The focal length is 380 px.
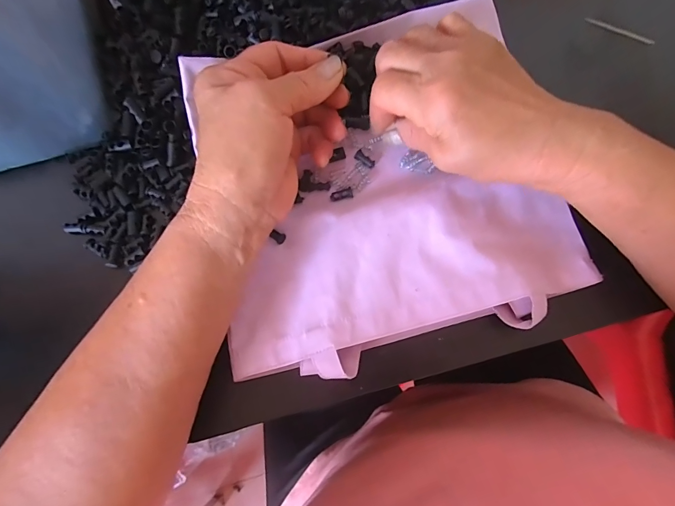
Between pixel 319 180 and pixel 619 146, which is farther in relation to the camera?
pixel 319 180

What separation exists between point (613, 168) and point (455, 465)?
209mm

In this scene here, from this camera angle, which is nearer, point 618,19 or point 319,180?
point 319,180

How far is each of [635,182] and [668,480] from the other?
0.517 feet

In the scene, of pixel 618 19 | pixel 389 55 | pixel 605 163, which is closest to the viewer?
pixel 605 163

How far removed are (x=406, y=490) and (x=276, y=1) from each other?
375 mm

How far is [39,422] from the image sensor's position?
0.197m

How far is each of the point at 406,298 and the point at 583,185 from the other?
124 millimetres

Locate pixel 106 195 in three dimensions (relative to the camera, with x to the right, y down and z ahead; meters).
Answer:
(-0.174, -0.043, 0.294)

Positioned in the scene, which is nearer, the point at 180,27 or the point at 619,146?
the point at 619,146

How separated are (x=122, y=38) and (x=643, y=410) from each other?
2.460 feet

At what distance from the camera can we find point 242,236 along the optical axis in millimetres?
217

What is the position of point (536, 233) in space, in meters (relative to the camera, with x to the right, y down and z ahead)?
(0.142, -0.014, 0.264)

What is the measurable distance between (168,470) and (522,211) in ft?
0.919

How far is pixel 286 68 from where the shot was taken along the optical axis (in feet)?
0.807

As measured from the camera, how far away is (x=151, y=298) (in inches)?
7.95

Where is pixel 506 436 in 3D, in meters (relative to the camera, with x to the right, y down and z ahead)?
(0.119, 0.129, 0.262)

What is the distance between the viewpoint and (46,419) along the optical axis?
7.72 inches

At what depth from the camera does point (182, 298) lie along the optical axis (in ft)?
0.673

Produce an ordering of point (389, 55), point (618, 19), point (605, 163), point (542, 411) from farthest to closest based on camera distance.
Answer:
point (618, 19)
point (542, 411)
point (389, 55)
point (605, 163)

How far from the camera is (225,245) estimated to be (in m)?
0.212

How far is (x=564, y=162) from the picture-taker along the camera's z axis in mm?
208

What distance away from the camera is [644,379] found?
1.713ft
